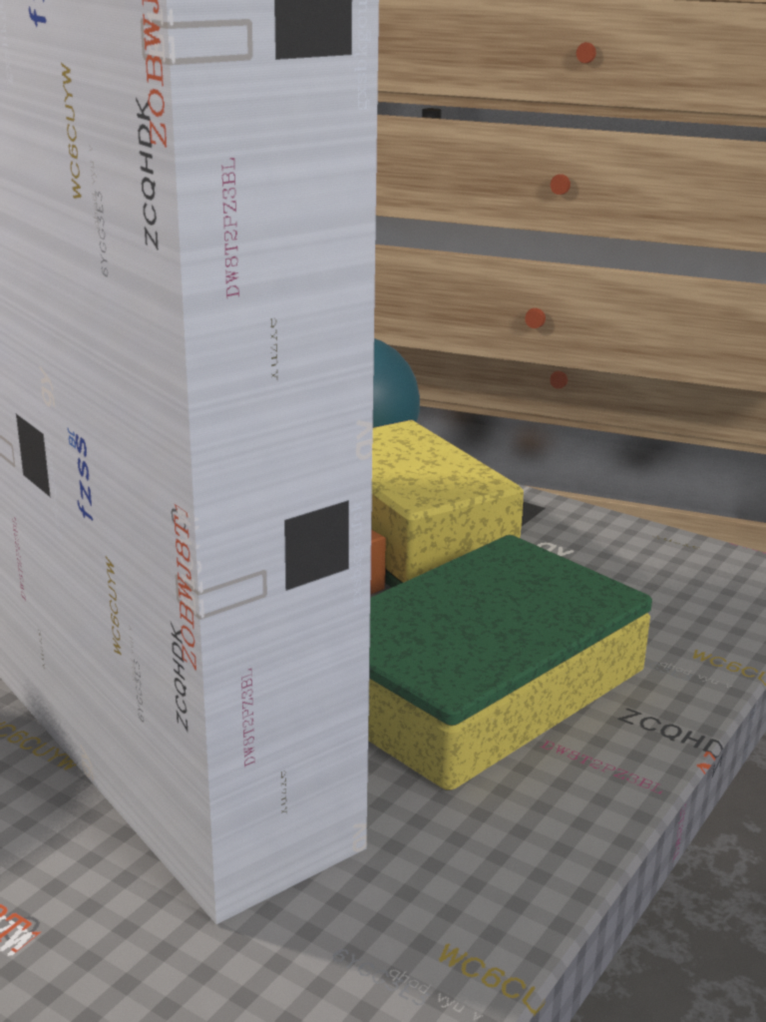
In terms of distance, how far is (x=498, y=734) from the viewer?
40.6cm

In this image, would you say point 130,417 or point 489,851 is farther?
point 489,851

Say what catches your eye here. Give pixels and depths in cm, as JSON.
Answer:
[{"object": "sponge", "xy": [495, 655], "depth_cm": 41.5}]

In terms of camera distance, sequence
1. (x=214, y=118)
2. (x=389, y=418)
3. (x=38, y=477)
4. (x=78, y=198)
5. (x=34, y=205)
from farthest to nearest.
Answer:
(x=389, y=418)
(x=38, y=477)
(x=34, y=205)
(x=78, y=198)
(x=214, y=118)

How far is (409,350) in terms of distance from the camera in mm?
1999

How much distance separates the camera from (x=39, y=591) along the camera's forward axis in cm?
39.3

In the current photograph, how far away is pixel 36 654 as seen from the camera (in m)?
0.412

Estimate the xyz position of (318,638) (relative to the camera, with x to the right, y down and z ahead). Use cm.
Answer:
(-1.7, 3.4, 33.0)

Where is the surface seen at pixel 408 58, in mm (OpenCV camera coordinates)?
(37, -657, 1811)

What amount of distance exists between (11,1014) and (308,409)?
0.171 metres

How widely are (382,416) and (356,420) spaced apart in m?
0.281

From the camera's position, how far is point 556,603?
44.6 cm

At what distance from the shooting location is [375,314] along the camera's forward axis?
1.763 m

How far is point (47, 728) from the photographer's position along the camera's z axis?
1.389 ft

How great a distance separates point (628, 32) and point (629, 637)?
1453mm

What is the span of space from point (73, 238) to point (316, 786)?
0.531 feet

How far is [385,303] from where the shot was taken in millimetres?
1751

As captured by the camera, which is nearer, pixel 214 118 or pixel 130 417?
pixel 214 118
